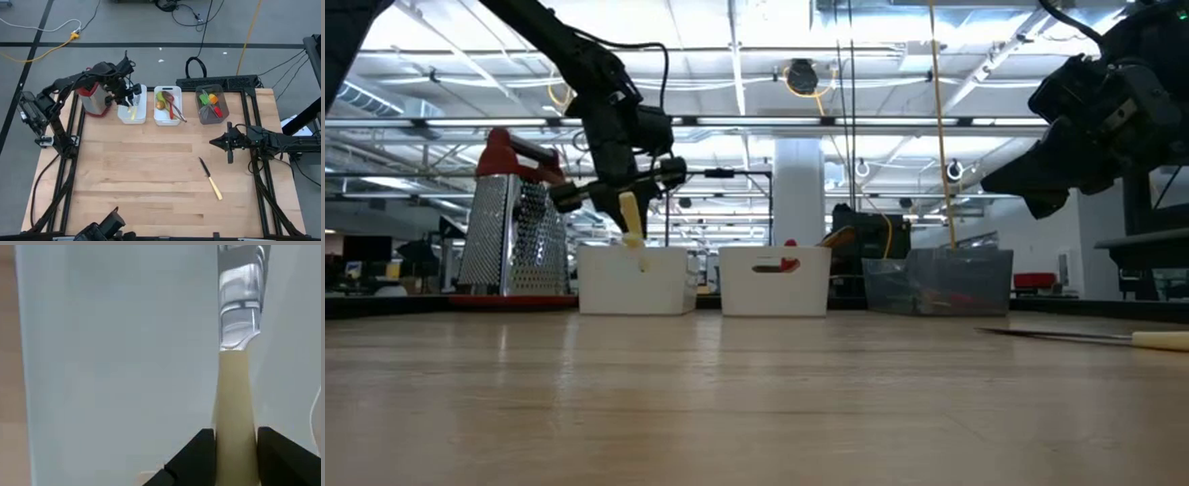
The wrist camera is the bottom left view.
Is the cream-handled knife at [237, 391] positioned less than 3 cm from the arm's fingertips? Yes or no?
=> Yes
